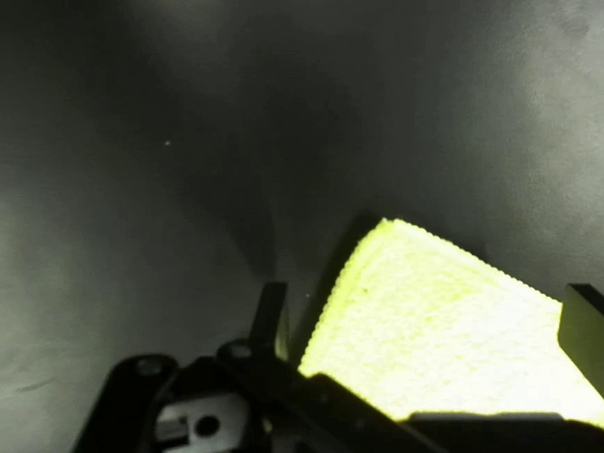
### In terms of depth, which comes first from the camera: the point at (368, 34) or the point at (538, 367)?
The closer one is the point at (368, 34).

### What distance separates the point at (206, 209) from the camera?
17.0 centimeters.

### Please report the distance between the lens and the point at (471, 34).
Depth: 15.9 centimeters.

